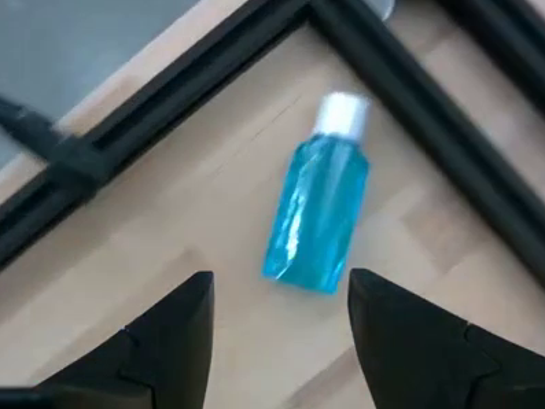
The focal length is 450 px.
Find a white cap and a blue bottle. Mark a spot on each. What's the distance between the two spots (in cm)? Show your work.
White cap: pixel (342, 110), depth ≈ 20.9 cm
Blue bottle: pixel (321, 198), depth ≈ 20.5 cm
Offset across the image ≈ 4.3 cm
Depth offset = 20.9 − 20.5 = 0.4 cm
Straight-line distance = √(offset across the image² + depth offset²) = √(4.3² + 0.4²) = 4.3 cm
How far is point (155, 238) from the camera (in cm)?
22.9
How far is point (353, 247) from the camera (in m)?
0.220
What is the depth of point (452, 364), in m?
0.068
